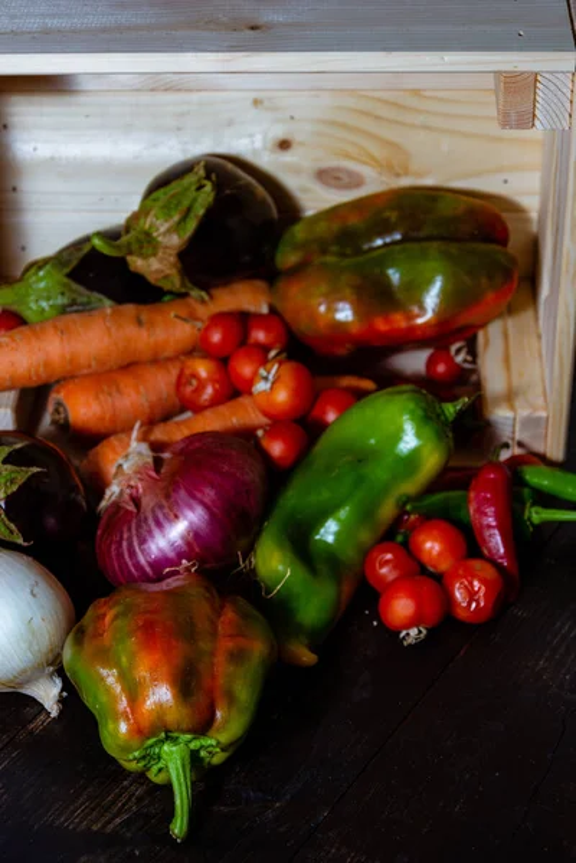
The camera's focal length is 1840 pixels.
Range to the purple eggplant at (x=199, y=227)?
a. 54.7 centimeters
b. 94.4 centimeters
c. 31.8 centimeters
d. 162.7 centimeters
b.
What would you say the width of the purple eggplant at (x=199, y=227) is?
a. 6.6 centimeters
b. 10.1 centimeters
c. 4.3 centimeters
a.
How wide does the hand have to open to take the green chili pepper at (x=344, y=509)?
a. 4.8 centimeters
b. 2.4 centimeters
a.
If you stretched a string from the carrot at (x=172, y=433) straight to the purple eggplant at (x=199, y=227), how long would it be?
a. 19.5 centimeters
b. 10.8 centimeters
b.
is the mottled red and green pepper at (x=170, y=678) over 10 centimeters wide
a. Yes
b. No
b.
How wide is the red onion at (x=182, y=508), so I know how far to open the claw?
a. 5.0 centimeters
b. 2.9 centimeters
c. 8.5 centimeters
c.
